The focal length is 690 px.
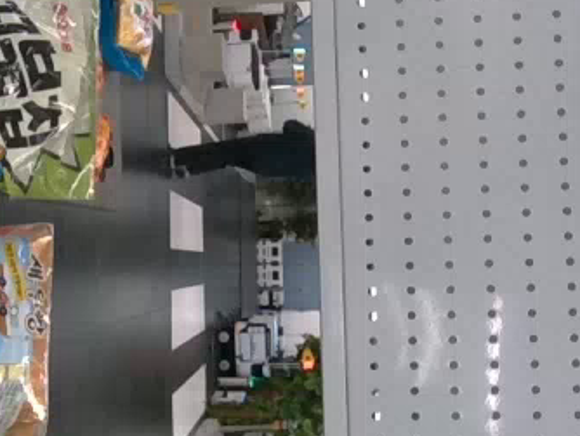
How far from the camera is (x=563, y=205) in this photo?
45.6cm

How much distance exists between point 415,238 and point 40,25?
0.29 m

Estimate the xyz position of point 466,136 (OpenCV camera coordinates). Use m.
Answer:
(0.113, -0.053, 0.458)

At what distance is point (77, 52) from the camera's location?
1.517ft

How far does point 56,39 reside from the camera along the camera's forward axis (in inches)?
17.89

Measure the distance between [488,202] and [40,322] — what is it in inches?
11.86

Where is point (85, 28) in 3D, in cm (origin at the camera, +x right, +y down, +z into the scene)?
(-14.6, -13.6, 47.5)

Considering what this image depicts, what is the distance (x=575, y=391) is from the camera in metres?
0.45

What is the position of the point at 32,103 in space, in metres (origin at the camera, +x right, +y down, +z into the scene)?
(-0.170, -0.076, 0.434)

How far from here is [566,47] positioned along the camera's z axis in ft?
1.51

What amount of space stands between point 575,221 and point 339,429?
20.0 centimetres

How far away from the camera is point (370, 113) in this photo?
18.07 inches

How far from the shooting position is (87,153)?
0.47 meters

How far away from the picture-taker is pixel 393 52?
1.510ft

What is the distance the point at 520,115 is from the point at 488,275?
4.13 inches

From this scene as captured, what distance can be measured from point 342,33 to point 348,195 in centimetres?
10.8

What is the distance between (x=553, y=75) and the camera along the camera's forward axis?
18.05 inches

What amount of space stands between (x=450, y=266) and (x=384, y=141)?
0.09 metres
